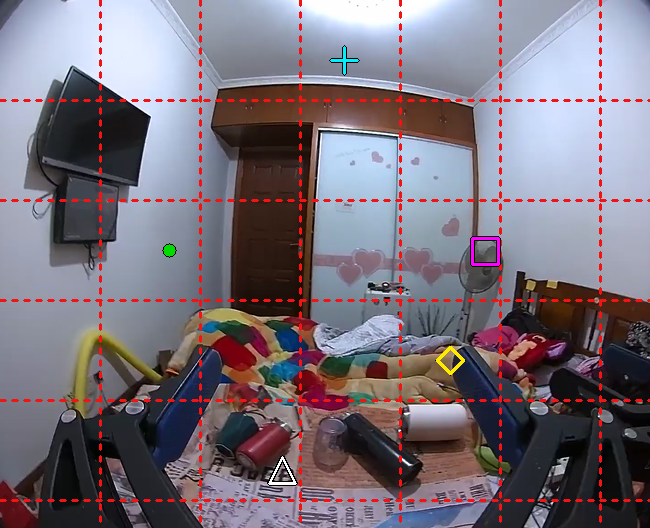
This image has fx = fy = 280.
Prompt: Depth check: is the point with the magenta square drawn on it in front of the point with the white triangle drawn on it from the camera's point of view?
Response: No

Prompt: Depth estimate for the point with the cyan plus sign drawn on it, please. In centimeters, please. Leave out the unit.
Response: 188

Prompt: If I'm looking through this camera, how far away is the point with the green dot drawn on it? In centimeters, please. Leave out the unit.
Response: 186

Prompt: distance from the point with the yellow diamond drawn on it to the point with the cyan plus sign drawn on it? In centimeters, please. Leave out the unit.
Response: 232

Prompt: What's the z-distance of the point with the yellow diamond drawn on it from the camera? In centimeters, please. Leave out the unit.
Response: 84

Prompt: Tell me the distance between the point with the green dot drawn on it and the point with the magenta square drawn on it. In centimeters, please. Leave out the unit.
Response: 236

